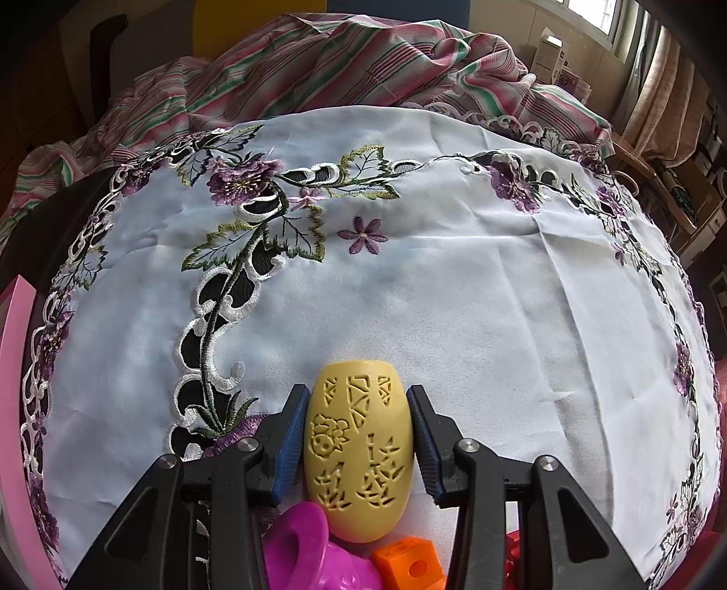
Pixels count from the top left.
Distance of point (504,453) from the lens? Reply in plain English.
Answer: Seen from the camera, point (504,453) lies at a depth of 0.113 metres.
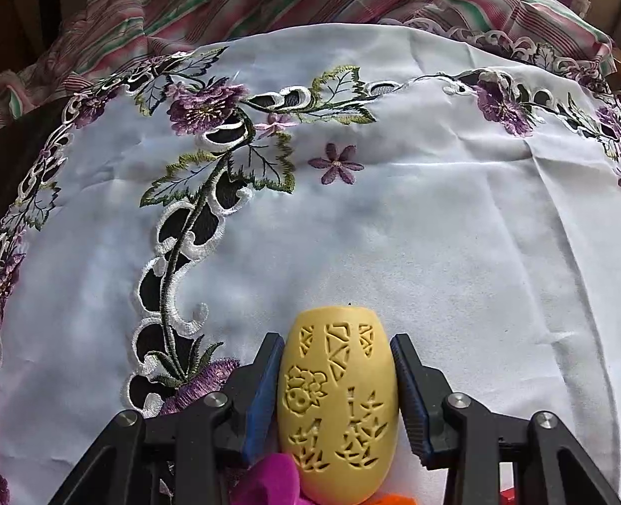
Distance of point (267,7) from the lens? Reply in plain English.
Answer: Seen from the camera, point (267,7) lies at a depth of 0.342 metres.
